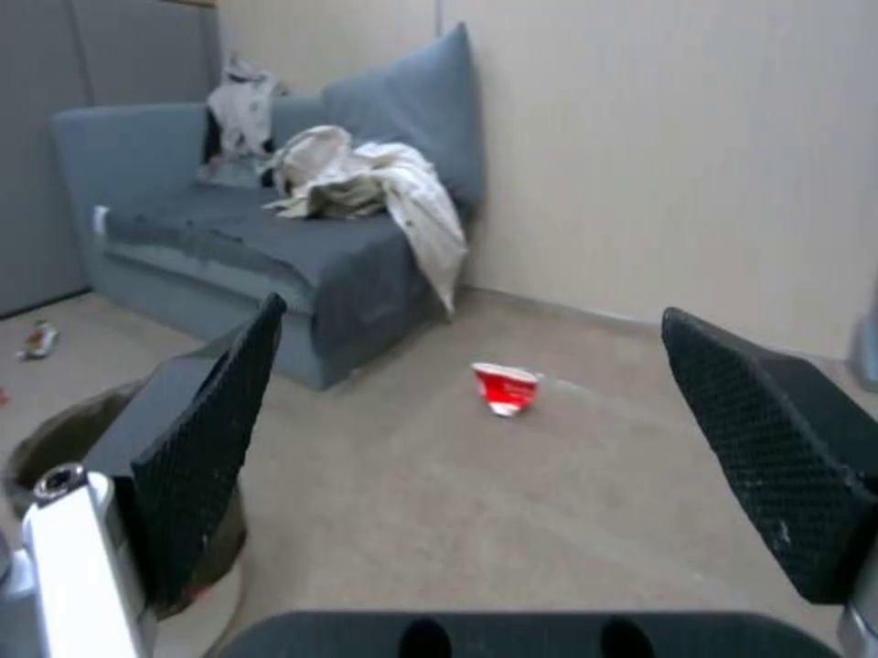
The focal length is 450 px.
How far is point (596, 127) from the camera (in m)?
1.382
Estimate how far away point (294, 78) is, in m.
1.973
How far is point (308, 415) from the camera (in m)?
1.107
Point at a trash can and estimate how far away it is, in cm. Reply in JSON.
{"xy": [55, 439], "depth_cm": 60.6}
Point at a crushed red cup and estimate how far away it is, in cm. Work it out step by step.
Position in the image: (505, 388)
Opposite edges: (479, 387), (535, 396)
Size in pixels = sqrt((535 - 479)**2 + (396 - 387)**2) = 57 px
Real size ~ 13.6 cm
Depth = focal length * real size / size in pixels = 450 * 13.6 / 57 = 107.4 cm
